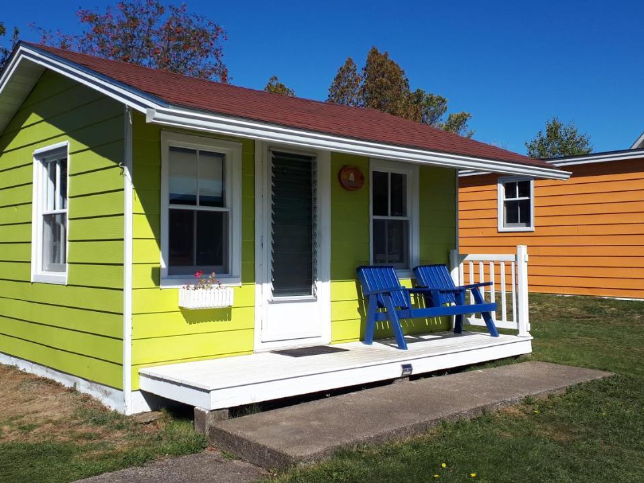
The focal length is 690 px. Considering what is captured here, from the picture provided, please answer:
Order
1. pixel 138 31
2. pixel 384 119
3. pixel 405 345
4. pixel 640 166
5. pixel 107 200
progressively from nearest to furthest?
pixel 107 200 < pixel 405 345 < pixel 384 119 < pixel 640 166 < pixel 138 31

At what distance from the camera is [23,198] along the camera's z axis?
274 inches

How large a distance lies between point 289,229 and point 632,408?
3298 millimetres

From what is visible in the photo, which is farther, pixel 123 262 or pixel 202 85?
pixel 202 85

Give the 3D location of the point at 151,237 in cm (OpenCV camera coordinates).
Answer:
(-138, -3, 549)

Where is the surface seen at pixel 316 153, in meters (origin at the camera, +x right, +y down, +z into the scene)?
(-0.06, -0.88, 6.85)

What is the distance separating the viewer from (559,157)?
531 inches

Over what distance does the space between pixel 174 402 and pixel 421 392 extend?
202 centimetres

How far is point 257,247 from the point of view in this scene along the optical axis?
625 centimetres

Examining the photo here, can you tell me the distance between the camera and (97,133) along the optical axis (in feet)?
19.1

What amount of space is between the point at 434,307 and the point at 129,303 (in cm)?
314

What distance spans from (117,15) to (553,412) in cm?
2112

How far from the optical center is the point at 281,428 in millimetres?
4457

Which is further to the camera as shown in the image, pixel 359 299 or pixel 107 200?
pixel 359 299

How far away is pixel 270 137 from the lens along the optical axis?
5.47 metres

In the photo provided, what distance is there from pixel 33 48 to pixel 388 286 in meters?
4.20

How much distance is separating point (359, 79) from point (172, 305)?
22.1 meters

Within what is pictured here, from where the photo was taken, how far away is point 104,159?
568 centimetres

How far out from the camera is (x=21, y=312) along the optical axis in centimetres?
699

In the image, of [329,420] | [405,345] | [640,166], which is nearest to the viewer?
[329,420]

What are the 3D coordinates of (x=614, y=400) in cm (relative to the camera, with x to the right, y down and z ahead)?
(240, 131, 579)

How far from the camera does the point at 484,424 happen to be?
4.96 meters

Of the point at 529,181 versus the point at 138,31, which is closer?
the point at 529,181
